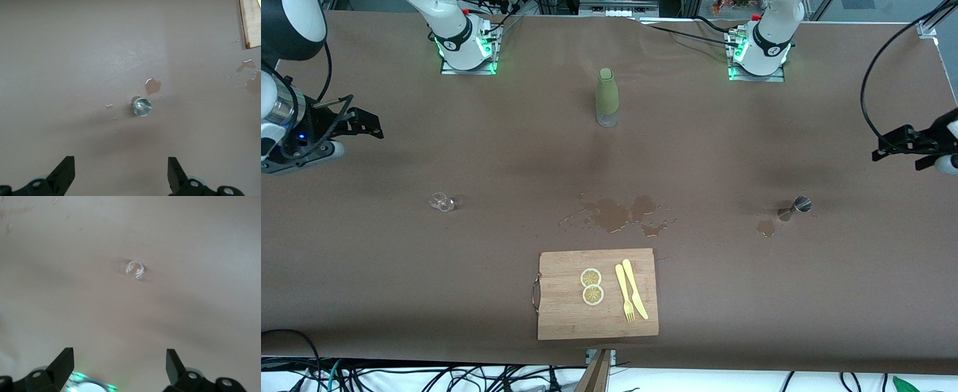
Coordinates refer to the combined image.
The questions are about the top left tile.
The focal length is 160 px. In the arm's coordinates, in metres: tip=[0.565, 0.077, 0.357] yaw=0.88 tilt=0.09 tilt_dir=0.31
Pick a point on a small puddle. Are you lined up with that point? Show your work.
Small puddle: pixel (153, 86)
Spot straight below the gripper: (120, 104)
Error right in the picture ≈ 0.110 m
Error up in the picture ≈ 0.056 m
Picture right, in the arm's axes = (cos(yaw), sin(yaw)) = (cos(0.88), sin(0.88)) = (0.637, 0.771)
Picture up, in the arm's axes = (-sin(yaw), cos(yaw)) = (-0.771, 0.637)
Move = error right × picture right + error up × picture up = 0.110 × (0.637, 0.771) + 0.056 × (-0.771, 0.637) = (0.027, 0.120) m
Target = tip + move = (0.565, 0.077) + (0.027, 0.120) = (0.592, 0.197) m
Length of the move = √(0.027² + 0.120²) = 0.123 m
Lined up (within 0.02 m)? 0.123 ≥ 0.02, so no
